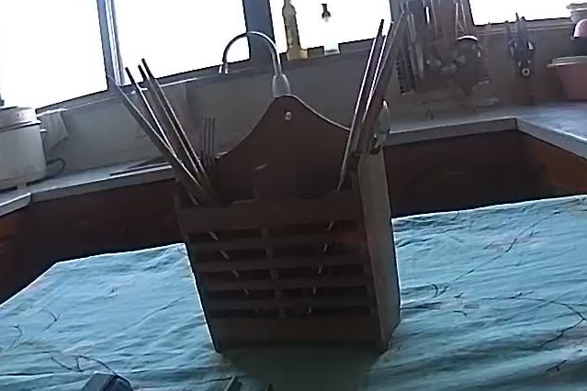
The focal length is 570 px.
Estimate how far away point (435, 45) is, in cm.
169.4
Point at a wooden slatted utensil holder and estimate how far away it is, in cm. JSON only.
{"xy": [291, 261], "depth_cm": 39.1}
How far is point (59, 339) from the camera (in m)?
0.475
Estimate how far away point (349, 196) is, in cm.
37.0
